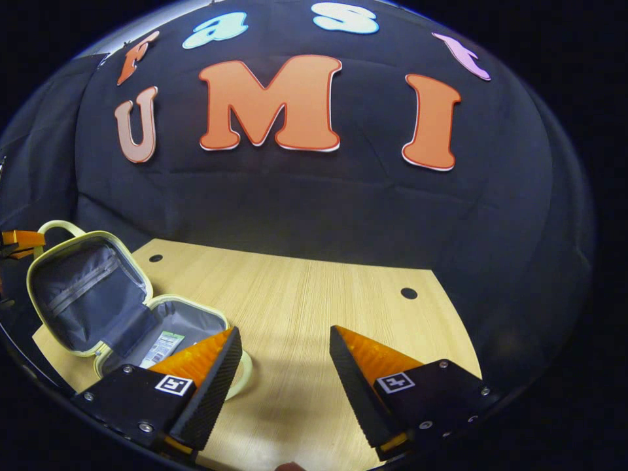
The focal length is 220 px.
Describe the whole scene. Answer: A light wooden table stands in front of a dark cloth backdrop decorated with colorful letters. An open case with a grey lining and pale yellow trim sits on the left side of the table. Two black and orange gripper fingers reach in from the bottom of the view, and another orange piece shows at the left edge near the case's handle.
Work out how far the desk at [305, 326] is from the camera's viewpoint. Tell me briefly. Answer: The desk at [305, 326] has a depth from the camera of 0.419 m.
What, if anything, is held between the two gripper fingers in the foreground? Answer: Nothing is held between the two fingers, which are open with a gap between them.
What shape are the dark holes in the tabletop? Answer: The dark holes in the tabletop are round.
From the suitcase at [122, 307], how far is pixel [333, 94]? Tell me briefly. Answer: Going straight from the suitcase at [122, 307] to pixel [333, 94] covers 0.756 m.
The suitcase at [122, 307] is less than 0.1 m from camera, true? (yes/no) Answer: no
